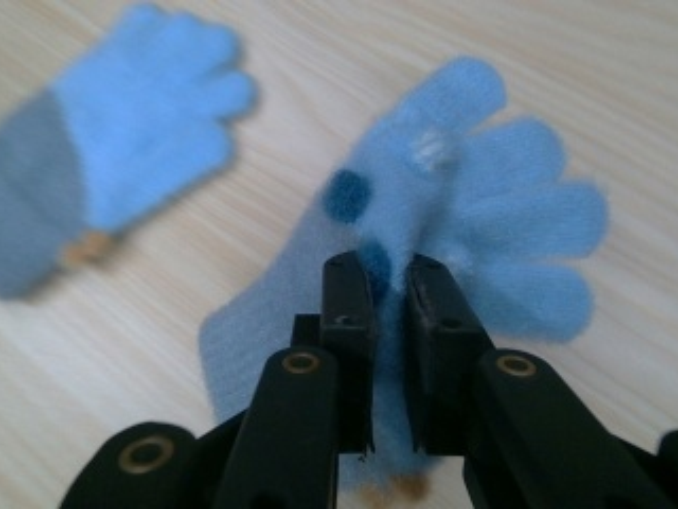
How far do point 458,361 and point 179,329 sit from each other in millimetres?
132

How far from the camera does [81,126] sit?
182 millimetres

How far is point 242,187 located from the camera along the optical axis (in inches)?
7.24

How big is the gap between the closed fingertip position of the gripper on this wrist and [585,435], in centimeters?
6.4

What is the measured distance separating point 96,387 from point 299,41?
0.530 ft

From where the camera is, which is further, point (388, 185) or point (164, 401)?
point (164, 401)

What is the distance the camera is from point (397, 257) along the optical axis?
8.5cm

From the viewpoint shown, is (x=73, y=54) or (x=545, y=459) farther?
(x=73, y=54)

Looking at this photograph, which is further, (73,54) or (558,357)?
(73,54)

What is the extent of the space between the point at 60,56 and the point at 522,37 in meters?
0.201

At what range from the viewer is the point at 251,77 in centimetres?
19.5

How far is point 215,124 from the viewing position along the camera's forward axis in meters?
0.184

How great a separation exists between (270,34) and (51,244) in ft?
0.405

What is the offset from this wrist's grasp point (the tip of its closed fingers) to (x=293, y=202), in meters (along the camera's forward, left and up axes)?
(0.069, 0.025, 0.029)

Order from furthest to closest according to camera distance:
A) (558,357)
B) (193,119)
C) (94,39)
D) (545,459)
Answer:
(94,39) > (193,119) > (558,357) > (545,459)

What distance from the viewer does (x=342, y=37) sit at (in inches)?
7.74

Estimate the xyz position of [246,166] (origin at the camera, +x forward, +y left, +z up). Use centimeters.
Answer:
(18.6, 3.7, 3.6)

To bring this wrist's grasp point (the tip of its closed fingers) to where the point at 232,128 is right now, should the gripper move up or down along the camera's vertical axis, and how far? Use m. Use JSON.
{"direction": "up", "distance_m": 0.061}

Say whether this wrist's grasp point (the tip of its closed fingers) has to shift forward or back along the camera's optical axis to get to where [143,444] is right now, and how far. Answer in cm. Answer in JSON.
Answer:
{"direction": "back", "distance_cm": 5.7}

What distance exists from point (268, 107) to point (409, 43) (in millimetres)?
66

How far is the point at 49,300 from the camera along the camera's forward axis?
177 mm

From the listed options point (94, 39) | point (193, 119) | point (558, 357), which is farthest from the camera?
point (94, 39)

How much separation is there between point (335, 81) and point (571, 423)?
0.168 metres

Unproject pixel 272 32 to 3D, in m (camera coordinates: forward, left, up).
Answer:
(0.199, 0.029, 0.096)

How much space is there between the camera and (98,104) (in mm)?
185

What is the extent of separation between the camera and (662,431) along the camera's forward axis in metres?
0.156

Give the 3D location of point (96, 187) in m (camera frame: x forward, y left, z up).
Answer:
(0.176, 0.094, 0.026)
